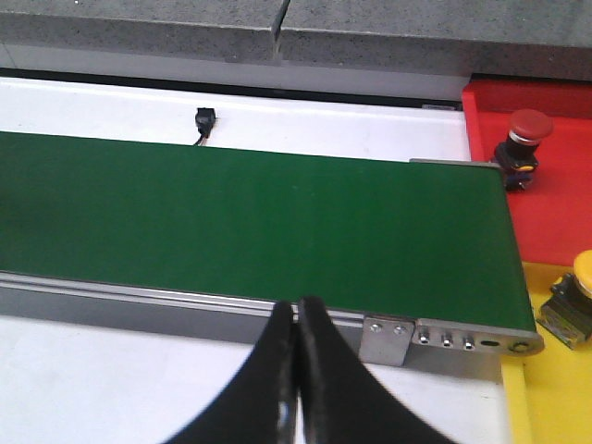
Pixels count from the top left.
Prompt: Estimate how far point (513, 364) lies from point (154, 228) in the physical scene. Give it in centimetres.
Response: 27.9 centimetres

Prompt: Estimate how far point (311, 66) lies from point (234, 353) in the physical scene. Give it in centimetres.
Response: 33.4 centimetres

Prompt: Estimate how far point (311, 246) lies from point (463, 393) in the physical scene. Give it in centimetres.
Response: 15.3 centimetres

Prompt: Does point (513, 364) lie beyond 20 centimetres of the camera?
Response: yep

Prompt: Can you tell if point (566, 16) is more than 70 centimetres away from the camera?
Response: nope

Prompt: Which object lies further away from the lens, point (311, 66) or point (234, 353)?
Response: point (311, 66)

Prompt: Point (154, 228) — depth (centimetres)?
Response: 35.5 centimetres

